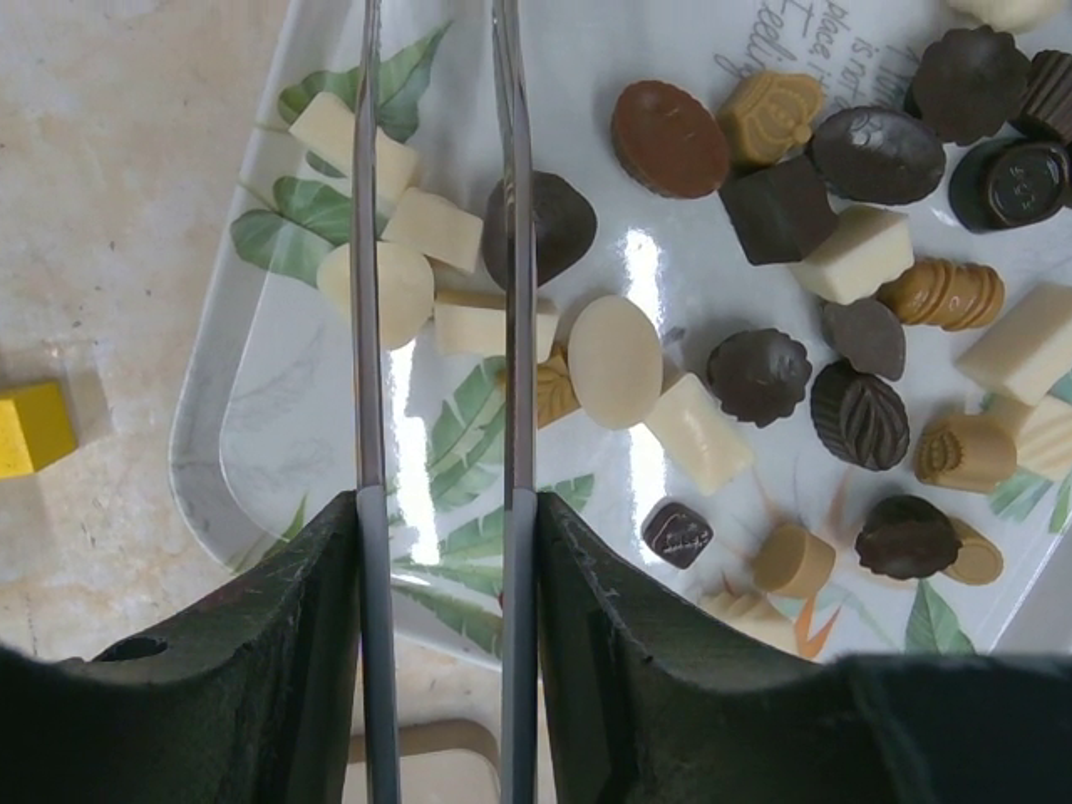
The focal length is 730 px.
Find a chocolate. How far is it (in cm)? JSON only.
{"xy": [783, 210], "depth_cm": 19.6}
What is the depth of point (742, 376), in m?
0.212
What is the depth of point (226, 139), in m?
0.223
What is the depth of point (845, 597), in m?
0.254
